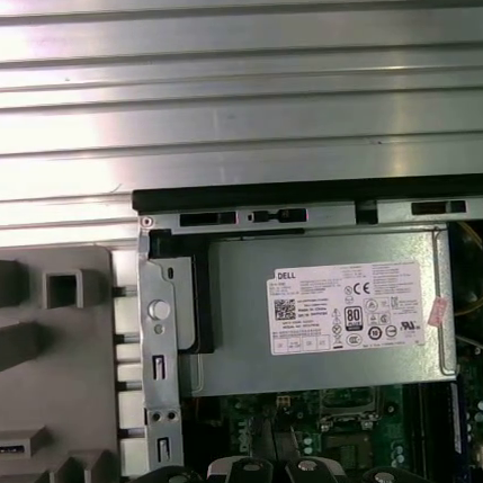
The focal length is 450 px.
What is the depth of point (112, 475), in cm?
36.7
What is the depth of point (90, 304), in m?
0.348
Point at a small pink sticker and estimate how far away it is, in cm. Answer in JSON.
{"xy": [439, 307], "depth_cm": 22.3}
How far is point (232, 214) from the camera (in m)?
0.213
